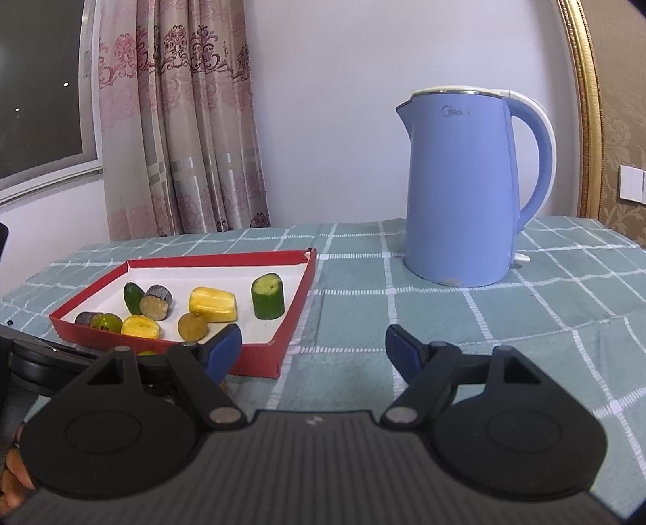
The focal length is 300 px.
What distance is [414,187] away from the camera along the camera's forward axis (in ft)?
1.15

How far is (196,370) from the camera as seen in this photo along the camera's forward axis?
74mm

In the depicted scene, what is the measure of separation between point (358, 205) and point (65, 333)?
1107 millimetres

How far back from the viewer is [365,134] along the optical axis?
109.6cm

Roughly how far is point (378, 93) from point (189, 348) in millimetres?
1164

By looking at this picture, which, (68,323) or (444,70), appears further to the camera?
(444,70)

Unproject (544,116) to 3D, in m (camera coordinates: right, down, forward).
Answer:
(0.270, -0.161, 0.243)

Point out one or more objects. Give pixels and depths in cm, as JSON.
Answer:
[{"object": "blue kettle", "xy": [464, 186], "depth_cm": 29.4}, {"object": "curtain", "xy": [178, 121], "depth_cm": 85.4}]

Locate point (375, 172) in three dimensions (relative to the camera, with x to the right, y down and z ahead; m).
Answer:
(0.247, -0.328, 1.139)

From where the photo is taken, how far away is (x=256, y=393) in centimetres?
20.9

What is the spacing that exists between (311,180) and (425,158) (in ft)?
3.19

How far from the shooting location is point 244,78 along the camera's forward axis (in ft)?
3.77

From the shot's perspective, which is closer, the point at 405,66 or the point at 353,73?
the point at 405,66

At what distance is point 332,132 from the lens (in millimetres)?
1144

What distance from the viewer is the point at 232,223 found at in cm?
119.3

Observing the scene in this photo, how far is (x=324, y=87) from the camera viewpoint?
1.08 m

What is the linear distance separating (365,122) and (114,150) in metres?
0.93

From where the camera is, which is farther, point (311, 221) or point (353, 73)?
point (311, 221)
